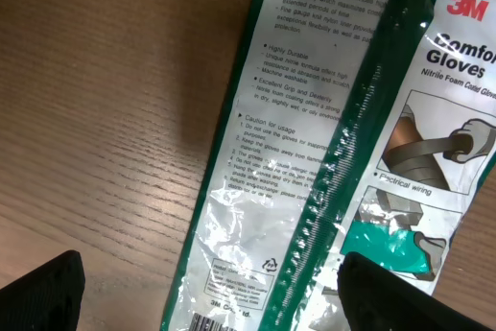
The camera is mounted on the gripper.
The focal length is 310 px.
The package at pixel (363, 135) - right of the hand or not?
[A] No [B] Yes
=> B
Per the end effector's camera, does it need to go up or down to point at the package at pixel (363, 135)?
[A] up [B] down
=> A
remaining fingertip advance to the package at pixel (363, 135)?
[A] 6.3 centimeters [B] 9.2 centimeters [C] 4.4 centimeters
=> A
